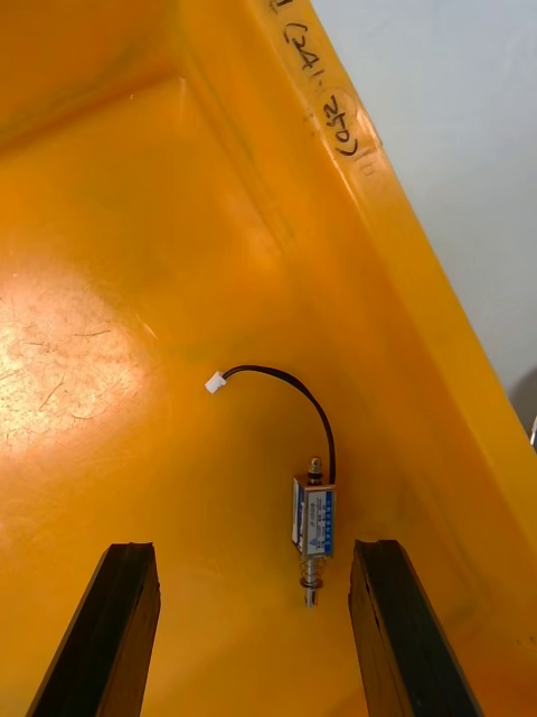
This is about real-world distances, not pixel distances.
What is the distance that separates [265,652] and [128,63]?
0.242 metres

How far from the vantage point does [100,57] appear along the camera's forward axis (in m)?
0.153

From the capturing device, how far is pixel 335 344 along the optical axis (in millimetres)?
189

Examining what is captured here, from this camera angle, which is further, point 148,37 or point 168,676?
point 168,676

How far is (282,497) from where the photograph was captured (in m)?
0.187

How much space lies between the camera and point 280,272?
0.185 m

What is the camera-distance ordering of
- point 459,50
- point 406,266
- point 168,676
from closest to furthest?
point 406,266
point 168,676
point 459,50

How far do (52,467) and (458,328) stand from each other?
0.154m

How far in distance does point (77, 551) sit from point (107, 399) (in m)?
0.061

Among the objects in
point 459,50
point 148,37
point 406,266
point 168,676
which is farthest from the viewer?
point 459,50

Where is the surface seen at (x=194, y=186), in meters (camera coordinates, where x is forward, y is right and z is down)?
(0.178, -0.026, -0.065)

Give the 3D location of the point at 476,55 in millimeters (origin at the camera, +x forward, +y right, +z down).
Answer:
(202, 102, -136)

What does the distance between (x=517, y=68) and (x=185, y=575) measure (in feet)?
0.899

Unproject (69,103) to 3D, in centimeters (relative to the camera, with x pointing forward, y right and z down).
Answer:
(16.3, -7.0, -9.1)

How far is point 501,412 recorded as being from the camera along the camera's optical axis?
13.1 centimetres

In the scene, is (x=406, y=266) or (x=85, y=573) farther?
(x=85, y=573)

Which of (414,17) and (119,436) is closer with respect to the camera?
(119,436)

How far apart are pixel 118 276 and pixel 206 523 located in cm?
10.7

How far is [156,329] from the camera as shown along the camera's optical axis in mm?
176

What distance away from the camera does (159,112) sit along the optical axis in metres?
0.175

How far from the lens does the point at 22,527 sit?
0.552ft

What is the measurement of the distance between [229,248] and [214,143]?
0.043 metres

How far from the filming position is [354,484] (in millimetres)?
192
